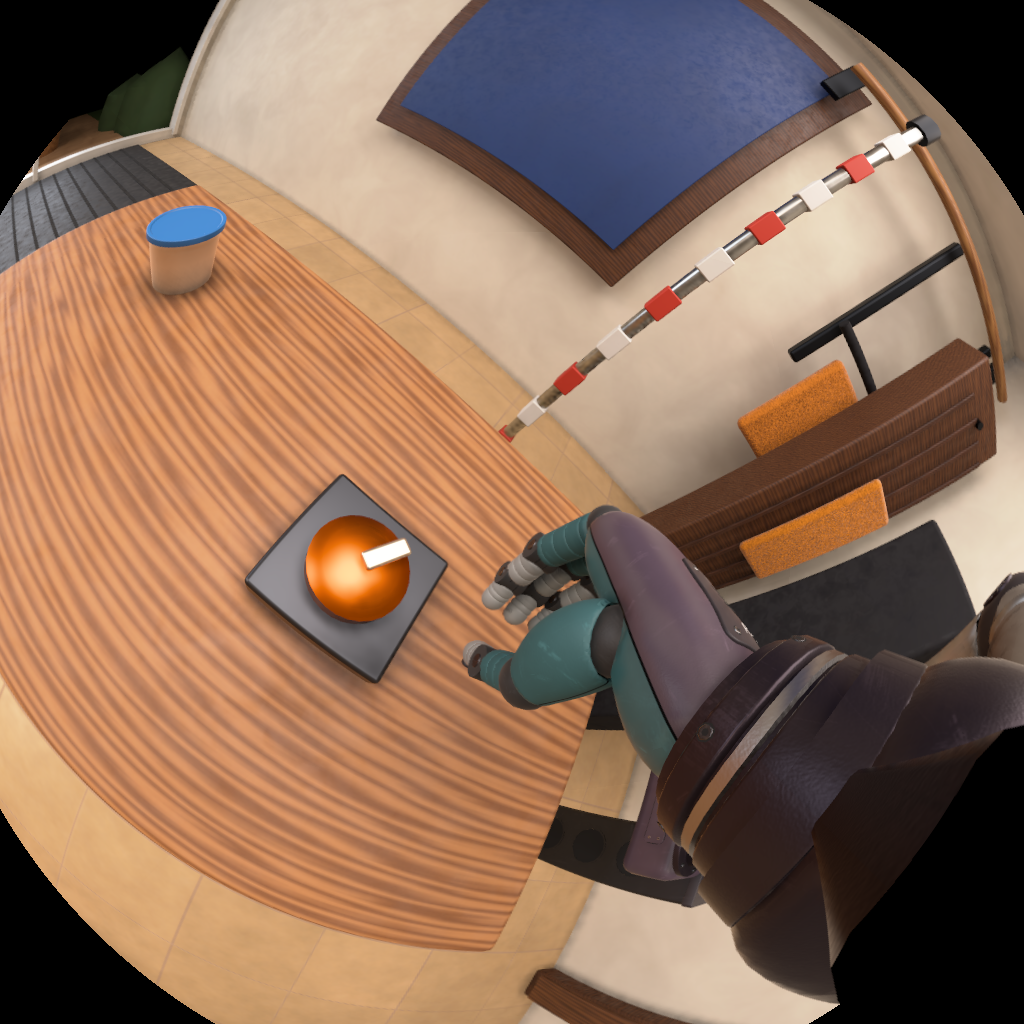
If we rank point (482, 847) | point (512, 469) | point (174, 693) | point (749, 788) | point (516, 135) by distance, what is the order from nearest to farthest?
1. point (749, 788)
2. point (174, 693)
3. point (482, 847)
4. point (512, 469)
5. point (516, 135)

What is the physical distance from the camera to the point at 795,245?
0.91 metres

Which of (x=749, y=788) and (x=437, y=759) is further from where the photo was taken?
(x=437, y=759)

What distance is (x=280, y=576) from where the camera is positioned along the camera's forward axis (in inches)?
9.48

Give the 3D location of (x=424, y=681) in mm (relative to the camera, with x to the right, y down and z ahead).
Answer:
(-84, 162, 308)

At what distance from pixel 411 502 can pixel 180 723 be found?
0.32 metres

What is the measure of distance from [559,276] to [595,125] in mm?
810

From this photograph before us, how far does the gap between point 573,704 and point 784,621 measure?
2.499 feet

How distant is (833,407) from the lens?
42.41 inches

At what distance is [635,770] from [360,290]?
2.85 metres

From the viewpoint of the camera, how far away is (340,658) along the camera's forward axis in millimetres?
247

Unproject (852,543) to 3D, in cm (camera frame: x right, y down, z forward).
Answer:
(167.2, 15.5, 118.0)

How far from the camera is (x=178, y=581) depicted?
0.20 m

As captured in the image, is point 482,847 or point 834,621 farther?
point 834,621

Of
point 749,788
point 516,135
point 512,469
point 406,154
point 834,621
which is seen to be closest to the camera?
point 749,788

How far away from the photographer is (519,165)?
103.8 centimetres

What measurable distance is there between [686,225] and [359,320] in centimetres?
145.5

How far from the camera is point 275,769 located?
19.1 cm

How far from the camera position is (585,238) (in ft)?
4.03

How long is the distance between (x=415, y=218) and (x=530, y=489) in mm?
1936

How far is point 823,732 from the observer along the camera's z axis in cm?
3.1

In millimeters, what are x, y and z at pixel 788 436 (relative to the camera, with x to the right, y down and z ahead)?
(1274, -348, 1274)

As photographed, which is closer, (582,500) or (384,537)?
(384,537)
